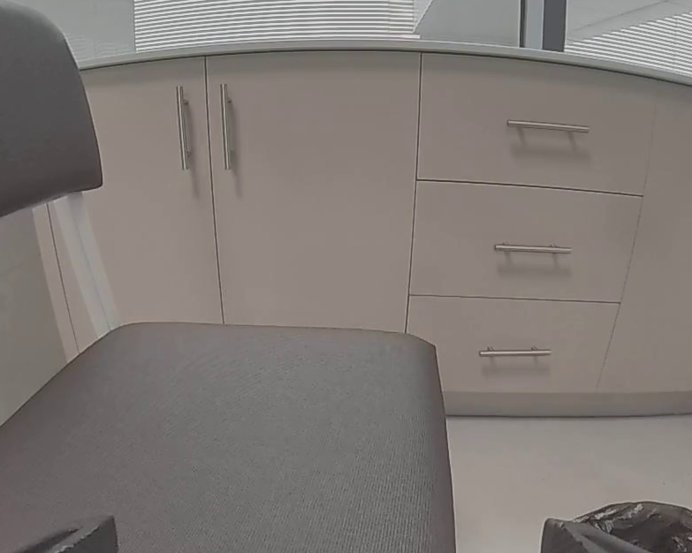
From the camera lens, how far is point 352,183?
0.814 m

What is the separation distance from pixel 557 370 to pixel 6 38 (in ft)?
3.486

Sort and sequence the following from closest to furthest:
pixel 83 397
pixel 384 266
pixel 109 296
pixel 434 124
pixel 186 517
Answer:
1. pixel 186 517
2. pixel 83 397
3. pixel 109 296
4. pixel 434 124
5. pixel 384 266

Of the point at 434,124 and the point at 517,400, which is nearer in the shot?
the point at 434,124

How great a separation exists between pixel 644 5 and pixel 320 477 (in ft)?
4.909

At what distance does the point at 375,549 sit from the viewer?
23.2 cm

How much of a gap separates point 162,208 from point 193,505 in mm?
695

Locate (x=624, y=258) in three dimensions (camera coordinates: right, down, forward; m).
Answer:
(0.556, -0.041, 0.839)

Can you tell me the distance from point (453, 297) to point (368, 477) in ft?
2.087

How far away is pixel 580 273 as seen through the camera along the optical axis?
0.854 meters

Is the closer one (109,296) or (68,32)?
(109,296)

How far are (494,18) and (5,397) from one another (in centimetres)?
155.1

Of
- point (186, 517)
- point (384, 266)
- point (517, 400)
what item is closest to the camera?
point (186, 517)

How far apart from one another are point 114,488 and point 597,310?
3.014 ft

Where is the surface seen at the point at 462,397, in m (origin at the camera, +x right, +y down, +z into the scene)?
(0.273, 0.280, 1.028)

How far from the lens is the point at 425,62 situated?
0.736 meters

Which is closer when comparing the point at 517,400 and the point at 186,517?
the point at 186,517

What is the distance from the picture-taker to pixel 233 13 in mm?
1211

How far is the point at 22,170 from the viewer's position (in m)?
0.348

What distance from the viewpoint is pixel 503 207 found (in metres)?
0.817

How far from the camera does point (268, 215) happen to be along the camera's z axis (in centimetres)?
84.0

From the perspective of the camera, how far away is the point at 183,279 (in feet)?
2.922

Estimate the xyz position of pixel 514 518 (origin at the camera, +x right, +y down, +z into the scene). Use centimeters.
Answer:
(31.9, 44.5, 75.8)
